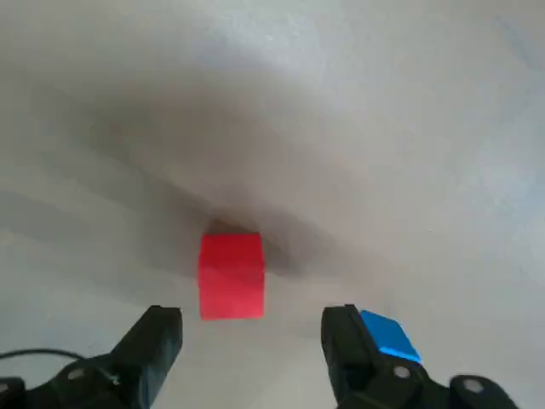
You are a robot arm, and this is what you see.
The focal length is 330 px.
Estimate the actual length of the red block at (231, 274). Tell me briefly. 48 mm, roughly.
ok so the red block at (231, 274) and the blue block at (387, 335), which one is further away from the camera in this shot
Tell me briefly. The blue block, it's more distant.
What gripper opening do I need for the red block at (231, 274)? Tell me briefly. 34 mm wide.
